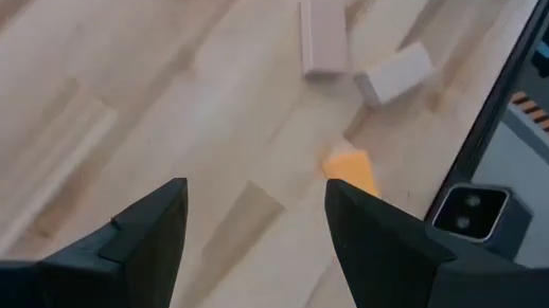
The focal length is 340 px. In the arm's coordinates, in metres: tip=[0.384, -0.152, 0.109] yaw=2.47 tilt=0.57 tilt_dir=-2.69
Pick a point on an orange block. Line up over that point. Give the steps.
Orange block: at (351, 167)
Going straight down, the gripper lands at: (197, 193)
Error right in the image ≈ 0.107 m
Error up in the image ≈ 0.018 m
Image right, in the arm's axes = (cos(yaw), sin(yaw)) = (cos(2.47), sin(2.47)) = (-0.783, 0.622)
Image up, in the arm's axes = (-sin(yaw), cos(yaw)) = (-0.622, -0.783)
Move = error right × image right + error up × image up = 0.107 × (-0.783, 0.622) + 0.018 × (-0.622, -0.783) = (-0.095, 0.052) m
New position = tip + move = (0.384, -0.152) + (-0.095, 0.052) = (0.289, -0.100) m
Length of the move = √((-0.095)² + 0.052²) = 0.108 m
Lined up already (within 0.02 m)? 0.108 ≥ 0.02, so no
